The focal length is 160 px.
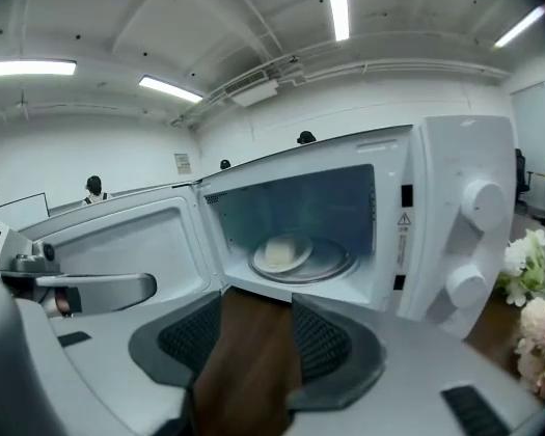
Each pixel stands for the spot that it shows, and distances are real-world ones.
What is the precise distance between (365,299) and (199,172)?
453.2cm

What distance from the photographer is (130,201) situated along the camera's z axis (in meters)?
0.191

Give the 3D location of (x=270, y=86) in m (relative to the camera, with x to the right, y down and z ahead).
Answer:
(0.001, -2.661, 2.644)

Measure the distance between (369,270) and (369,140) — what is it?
22.2 centimetres

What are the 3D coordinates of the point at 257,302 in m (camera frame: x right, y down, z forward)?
(-0.027, 0.171, 0.292)

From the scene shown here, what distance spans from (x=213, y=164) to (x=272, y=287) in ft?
14.527

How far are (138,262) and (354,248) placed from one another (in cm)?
43.9

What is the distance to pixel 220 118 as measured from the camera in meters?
3.611

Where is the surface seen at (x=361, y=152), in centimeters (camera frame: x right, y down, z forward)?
(9.3, -6.8, 14.5)

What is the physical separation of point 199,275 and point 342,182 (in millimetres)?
418

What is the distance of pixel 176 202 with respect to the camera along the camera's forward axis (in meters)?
0.253

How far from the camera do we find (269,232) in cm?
52.1

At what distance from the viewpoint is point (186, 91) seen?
219.9 centimetres

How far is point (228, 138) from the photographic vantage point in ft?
12.116

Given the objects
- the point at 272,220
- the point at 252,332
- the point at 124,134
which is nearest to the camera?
the point at 252,332

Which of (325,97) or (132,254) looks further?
(325,97)

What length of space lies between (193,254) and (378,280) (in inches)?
12.14

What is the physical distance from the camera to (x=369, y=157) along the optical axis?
0.470 feet

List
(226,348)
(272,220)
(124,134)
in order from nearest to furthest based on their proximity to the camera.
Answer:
(226,348) < (272,220) < (124,134)

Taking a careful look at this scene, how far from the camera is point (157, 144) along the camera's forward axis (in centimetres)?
291.8

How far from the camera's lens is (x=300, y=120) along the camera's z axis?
118.25 inches

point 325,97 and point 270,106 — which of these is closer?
point 325,97

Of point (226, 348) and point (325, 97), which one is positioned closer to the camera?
point (226, 348)
